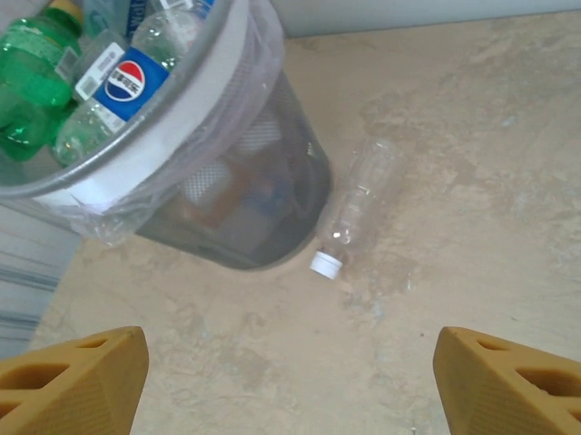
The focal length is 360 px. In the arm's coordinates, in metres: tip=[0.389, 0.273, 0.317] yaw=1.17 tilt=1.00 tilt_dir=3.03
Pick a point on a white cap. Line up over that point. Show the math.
White cap: at (323, 265)
Spot straight below the gripper: (419, 381)
Offset right in the picture ~ -0.075 m
Offset up in the picture ~ 0.112 m
Picture right, in the arm's axes = (cos(yaw), sin(yaw)) = (cos(1.17), sin(1.17)) = (0.390, 0.921)
Picture up, in the arm's axes = (-sin(yaw), cos(yaw)) = (-0.921, 0.390)
Move = offset right * picture right + offset up * picture up = -0.075 * (0.390, 0.921) + 0.112 * (-0.921, 0.390) = (-0.132, -0.025) m
New position = tip + move = (0.389, 0.273) + (-0.132, -0.025) = (0.257, 0.248) m
Length of the move = sqrt((-0.132)**2 + (-0.025)**2) = 0.134 m
Lined up before the move (within 0.02 m)? 0.134 >= 0.02, so no
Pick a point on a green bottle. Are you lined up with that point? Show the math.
Green bottle: at (39, 45)
Spot straight below the gripper: (419, 381)
Offset right in the picture ~ -0.226 m
Offset up in the picture ~ 0.240 m
Picture right, in the arm's axes = (cos(yaw), sin(yaw)) = (cos(1.17), sin(1.17)) = (0.390, 0.921)
Picture up, in the arm's axes = (-sin(yaw), cos(yaw)) = (-0.921, 0.390)
Move = offset right * picture right + offset up * picture up = -0.226 * (0.390, 0.921) + 0.240 * (-0.921, 0.390) = (-0.309, -0.115) m
New position = tip + move = (0.389, 0.273) + (-0.309, -0.115) = (0.080, 0.158) m
Length of the move = sqrt((-0.309)**2 + (-0.115)**2) = 0.330 m
Lined up (within 0.02 m)? 0.330 >= 0.02, so no
